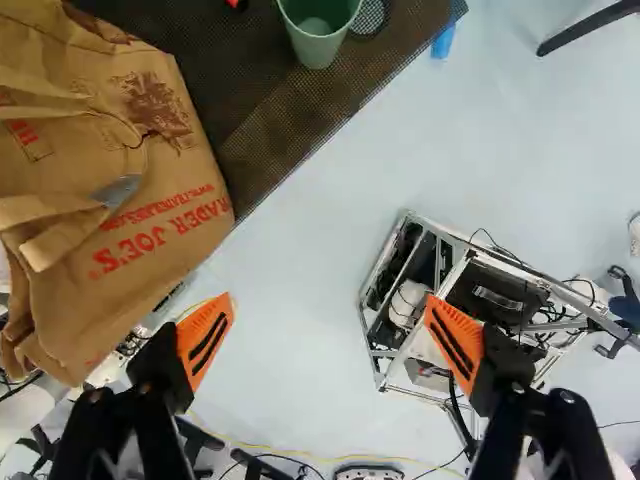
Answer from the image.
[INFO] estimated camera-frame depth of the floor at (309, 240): 46 in
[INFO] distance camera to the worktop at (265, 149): 17 in
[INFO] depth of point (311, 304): 51 in
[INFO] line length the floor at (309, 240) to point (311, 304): 15 in
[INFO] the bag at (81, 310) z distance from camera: 8 in
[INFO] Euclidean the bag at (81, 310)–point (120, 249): 3 in
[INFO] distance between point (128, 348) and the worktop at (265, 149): 36 in
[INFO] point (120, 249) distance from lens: 10 in
